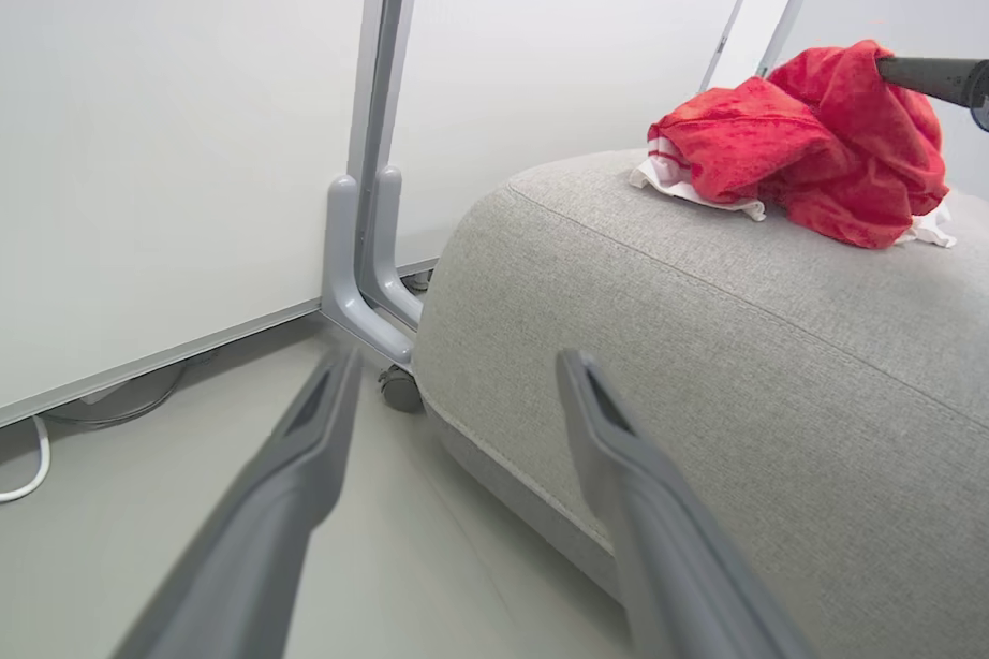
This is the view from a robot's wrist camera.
Let's figure out how wide the plain red garment is. Roughly is fine.
=> The real width of the plain red garment is roughly 16 cm.
What's the camera depth reading for the plain red garment? Roughly is fine.
=> The plain red garment has a depth from the camera of 34 cm.
